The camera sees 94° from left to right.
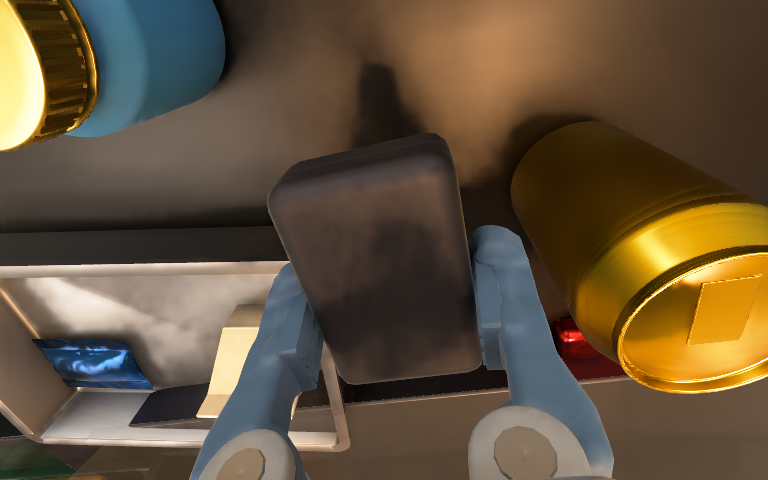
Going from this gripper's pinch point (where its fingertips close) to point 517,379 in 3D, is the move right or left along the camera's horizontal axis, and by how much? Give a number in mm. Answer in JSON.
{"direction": "right", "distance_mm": 22}

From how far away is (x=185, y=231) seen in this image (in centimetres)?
23.0

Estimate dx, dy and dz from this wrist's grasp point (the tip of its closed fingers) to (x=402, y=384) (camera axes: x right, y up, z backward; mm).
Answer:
(10, -97, -144)

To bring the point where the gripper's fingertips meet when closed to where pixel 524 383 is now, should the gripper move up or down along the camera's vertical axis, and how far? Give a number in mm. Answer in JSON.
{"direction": "down", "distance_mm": 17}

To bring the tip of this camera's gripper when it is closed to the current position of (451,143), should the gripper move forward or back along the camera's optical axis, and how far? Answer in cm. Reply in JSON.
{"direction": "forward", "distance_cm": 7.5}

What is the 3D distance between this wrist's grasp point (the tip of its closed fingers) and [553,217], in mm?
68

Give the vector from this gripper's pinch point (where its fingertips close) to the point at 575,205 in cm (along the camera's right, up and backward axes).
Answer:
(6.6, 2.4, -0.9)

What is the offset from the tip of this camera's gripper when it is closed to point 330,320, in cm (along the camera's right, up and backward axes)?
(-1.9, -1.2, 2.0)

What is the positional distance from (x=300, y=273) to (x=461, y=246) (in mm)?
43

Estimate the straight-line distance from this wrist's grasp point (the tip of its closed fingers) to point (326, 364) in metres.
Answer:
0.128

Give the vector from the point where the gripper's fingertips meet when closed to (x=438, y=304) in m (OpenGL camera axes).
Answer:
(0.011, -0.007, 0.026)

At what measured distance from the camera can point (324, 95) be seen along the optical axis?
188 millimetres

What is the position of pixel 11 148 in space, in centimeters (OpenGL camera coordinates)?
(-10.9, 2.7, -10.5)

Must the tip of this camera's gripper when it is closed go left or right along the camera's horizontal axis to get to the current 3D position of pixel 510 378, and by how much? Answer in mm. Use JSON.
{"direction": "right", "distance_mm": 21}

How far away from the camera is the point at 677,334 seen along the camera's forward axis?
106 millimetres

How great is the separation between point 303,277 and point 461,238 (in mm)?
43

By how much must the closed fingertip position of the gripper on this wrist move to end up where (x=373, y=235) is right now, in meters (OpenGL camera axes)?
(-0.007, 0.012, 0.035)

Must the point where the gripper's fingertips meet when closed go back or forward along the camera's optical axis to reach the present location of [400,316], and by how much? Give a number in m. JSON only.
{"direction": "back", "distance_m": 0.023}

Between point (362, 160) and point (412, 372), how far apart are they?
0.216ft

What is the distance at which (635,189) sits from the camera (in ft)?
0.379
